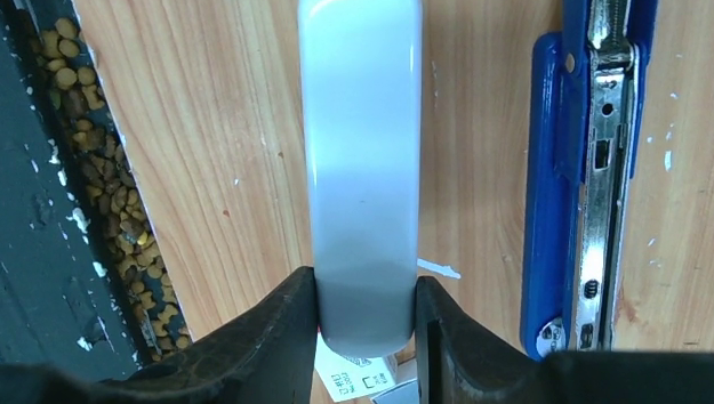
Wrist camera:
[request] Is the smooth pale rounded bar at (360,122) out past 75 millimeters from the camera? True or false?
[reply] true
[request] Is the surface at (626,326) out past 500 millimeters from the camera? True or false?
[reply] false
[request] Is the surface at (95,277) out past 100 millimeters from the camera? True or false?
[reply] true
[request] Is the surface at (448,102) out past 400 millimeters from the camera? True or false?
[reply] false
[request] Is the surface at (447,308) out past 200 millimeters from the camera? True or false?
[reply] false
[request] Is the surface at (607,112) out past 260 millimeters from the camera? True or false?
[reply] false
